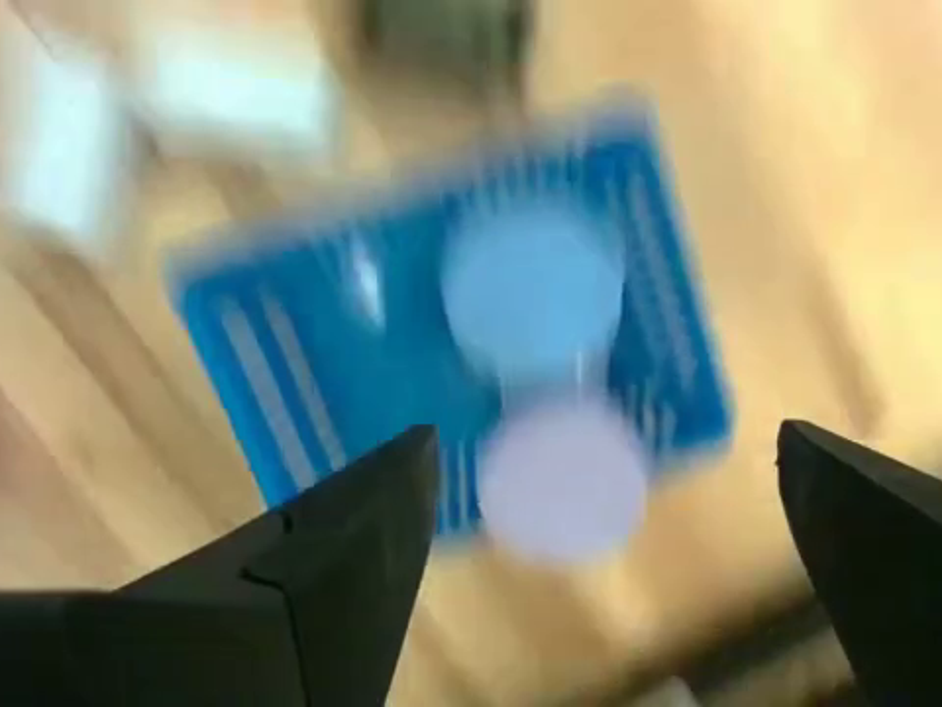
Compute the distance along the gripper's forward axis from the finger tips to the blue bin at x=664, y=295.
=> 0.110 m
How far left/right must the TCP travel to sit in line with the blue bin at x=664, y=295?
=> right: 0.023 m
